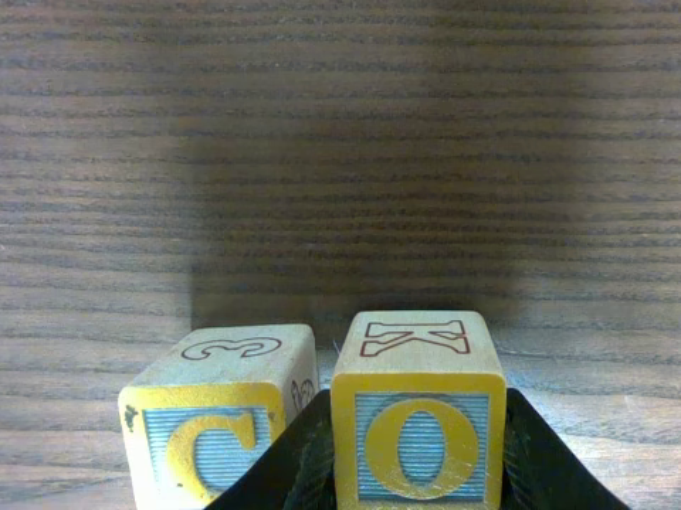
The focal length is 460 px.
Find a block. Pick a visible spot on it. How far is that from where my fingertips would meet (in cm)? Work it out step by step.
Where the fingertips would meet: pixel (403, 419), depth: about 9.5 cm
Block: pixel (420, 383), depth: about 7.5 cm
Forward = object depth - fingertip depth = 7.5 - 9.5 = -2.0 cm
Right of the fingertips: about 0.3 cm
Down from the fingertips: about -1.3 cm
Straight-line distance = sqrt(forward^2 + right^2 + down^2) = sqrt((-2.0)^2 + 0.3^2 + (-1.3)^2) = 2.4 cm
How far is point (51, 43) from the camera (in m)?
0.10
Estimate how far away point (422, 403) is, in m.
0.08
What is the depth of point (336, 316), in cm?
11.0
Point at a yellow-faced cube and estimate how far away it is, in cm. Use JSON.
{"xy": [212, 403], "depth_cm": 8.1}
